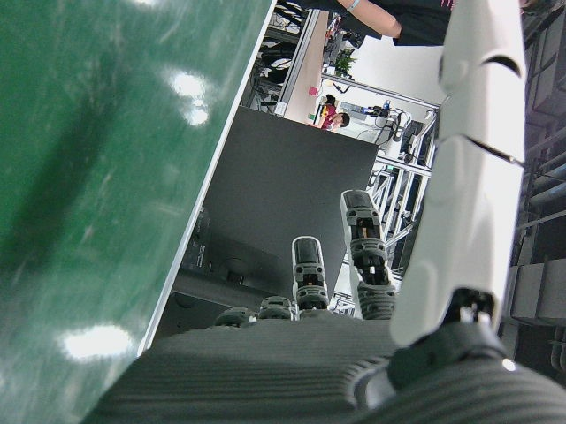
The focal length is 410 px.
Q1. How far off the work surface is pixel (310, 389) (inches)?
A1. ~3.1 in.

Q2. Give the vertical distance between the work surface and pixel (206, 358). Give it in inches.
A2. ~2.3 in.

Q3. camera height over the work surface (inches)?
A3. ~2.6 in.

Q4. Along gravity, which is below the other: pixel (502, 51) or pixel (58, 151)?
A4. Pixel (58, 151).

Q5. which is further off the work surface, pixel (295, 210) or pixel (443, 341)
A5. Pixel (443, 341).

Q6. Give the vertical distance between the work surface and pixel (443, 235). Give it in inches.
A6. ~3.6 in.

